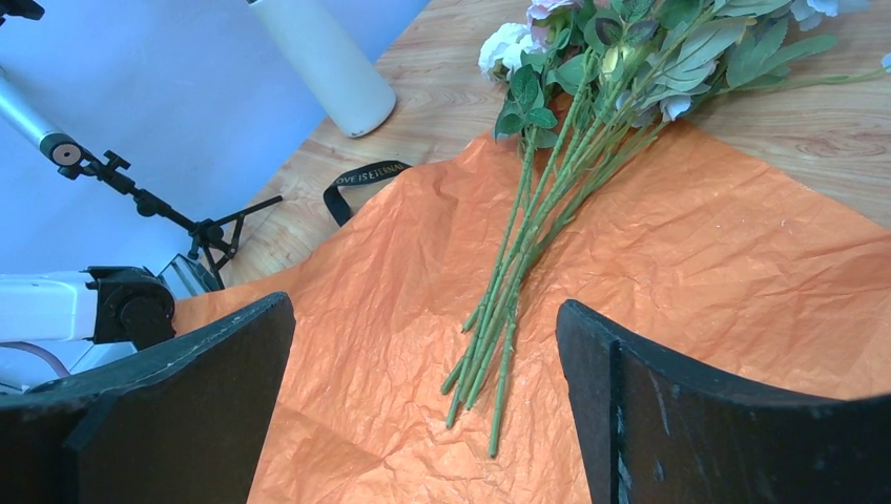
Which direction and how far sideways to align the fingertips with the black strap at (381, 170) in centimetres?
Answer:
7.0 cm to the left
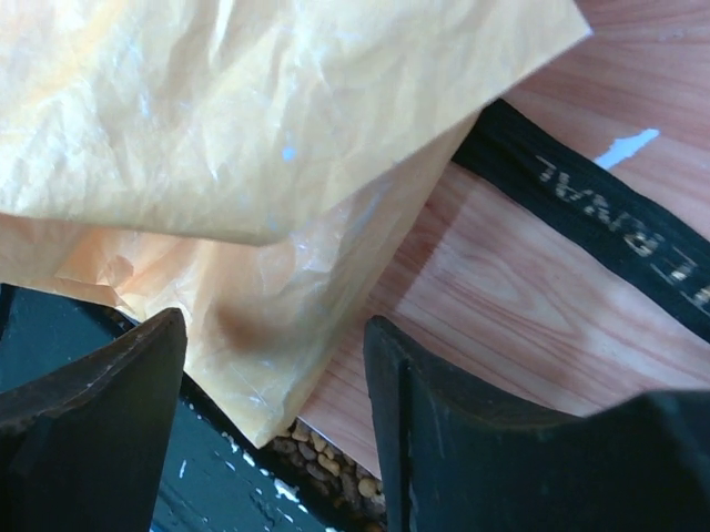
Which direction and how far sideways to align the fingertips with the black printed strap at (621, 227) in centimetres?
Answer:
8.7 cm to the right
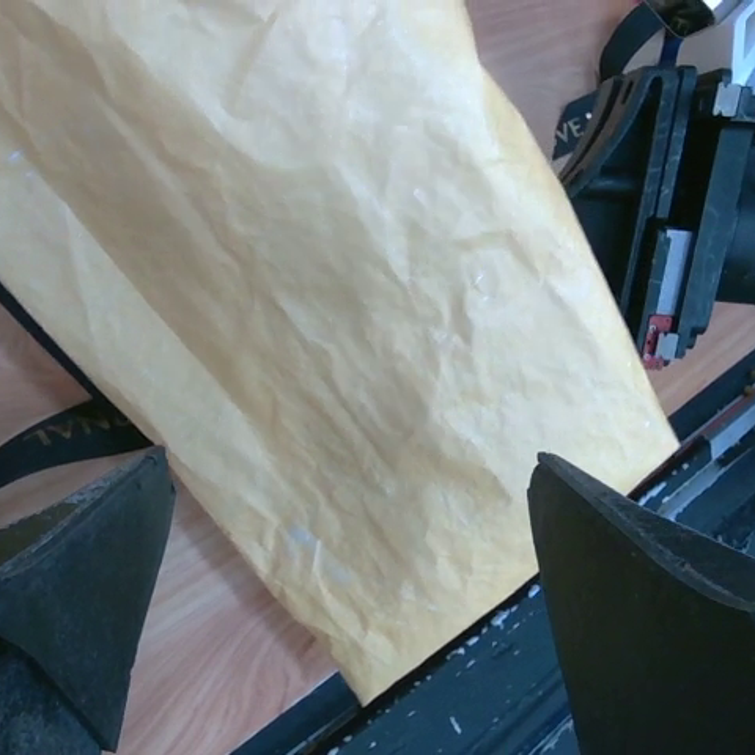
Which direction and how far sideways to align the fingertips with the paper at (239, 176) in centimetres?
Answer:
2.9 cm to the left
